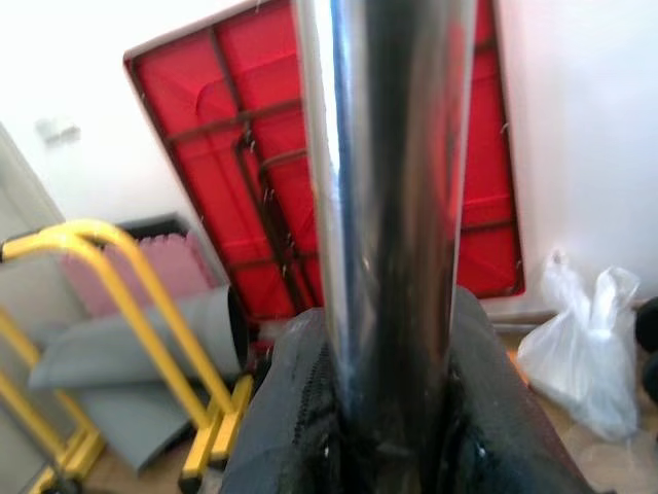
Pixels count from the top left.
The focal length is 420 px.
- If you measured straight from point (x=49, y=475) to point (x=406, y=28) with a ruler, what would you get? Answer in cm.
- 163.9 cm.
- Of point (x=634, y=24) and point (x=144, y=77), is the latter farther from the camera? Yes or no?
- Yes.
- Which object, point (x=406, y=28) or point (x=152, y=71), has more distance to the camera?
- Point (x=152, y=71).
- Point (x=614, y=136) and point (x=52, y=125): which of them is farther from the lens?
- Point (x=52, y=125).
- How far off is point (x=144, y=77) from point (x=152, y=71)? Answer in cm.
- 3.0 cm.
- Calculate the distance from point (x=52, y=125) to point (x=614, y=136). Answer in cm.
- 150.5 cm.
